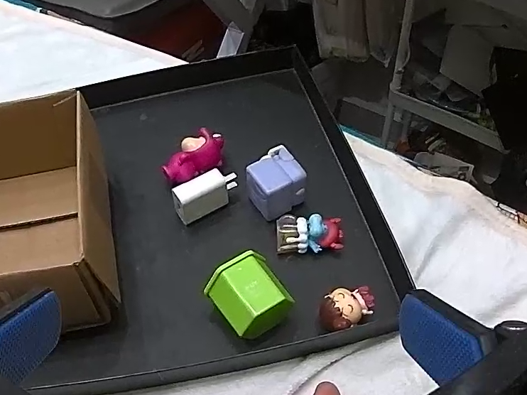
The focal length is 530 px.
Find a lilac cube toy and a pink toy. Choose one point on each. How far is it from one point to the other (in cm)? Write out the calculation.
Lilac cube toy: pixel (278, 181), depth ≈ 44.7 cm
Pink toy: pixel (199, 155), depth ≈ 49.1 cm
Gap across the image ≈ 7.3 cm
Depth gap = 49.1 - 44.7 = 4.4 cm
Total distance = sqrt(gap across the image^2 + depth gap^2) = sqrt(7.3^2 + 4.4^2) = 8.5 cm
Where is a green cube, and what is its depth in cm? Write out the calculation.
Pixel: (246, 293)
Opposite edges: (225, 263), (271, 328)
Size in pixels = sqrt((271 - 225)^2 + (328 - 263)^2) = 80 px
True size ≈ 6.0 cm
Depth = focal length * true size / size in pixels = 530 * 6.0 / 80 = 39.8 cm
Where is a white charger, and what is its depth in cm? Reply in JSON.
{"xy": [199, 197], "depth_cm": 45.5}
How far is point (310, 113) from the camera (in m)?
0.56
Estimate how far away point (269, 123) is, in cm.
54.9
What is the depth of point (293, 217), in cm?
46.8
